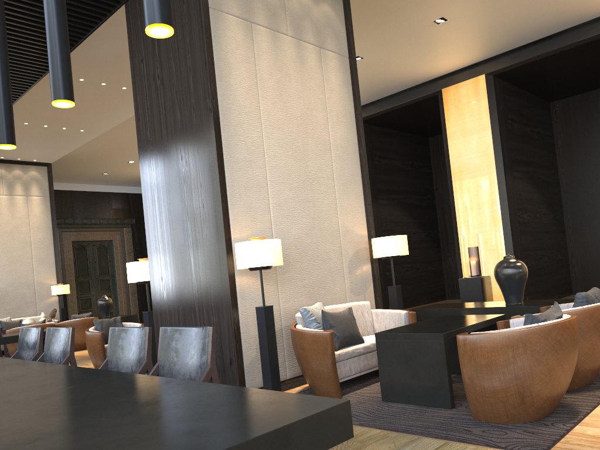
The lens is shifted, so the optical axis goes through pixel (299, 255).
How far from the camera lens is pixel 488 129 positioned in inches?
358

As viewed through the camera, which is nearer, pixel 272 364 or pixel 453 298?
pixel 272 364

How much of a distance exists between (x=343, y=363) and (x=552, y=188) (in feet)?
27.4

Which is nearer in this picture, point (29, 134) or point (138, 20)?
point (138, 20)

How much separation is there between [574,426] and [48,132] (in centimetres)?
992

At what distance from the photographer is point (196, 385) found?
169cm

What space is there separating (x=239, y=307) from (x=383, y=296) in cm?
713

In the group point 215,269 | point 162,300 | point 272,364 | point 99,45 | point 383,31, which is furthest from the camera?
point 383,31

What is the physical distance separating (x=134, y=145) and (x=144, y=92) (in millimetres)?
7461

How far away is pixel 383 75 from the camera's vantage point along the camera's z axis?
364 inches

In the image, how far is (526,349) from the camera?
9.74 ft

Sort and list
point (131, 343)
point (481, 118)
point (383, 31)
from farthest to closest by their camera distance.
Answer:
point (481, 118), point (383, 31), point (131, 343)

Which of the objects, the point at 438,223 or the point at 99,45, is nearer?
the point at 99,45

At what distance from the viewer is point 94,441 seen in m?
1.16

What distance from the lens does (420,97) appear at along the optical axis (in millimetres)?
9992

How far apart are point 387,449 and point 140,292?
14.9m

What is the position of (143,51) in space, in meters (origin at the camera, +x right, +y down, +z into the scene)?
(-1.52, -1.99, 5.05)

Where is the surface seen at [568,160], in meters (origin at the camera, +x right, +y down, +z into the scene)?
(5.64, -2.00, 10.92)

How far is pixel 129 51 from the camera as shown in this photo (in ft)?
17.2

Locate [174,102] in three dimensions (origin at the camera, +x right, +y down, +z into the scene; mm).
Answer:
(-1138, -1396, 4719)

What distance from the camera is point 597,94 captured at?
10.5 metres

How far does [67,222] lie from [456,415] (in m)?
14.3

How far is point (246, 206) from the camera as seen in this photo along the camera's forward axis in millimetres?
4542
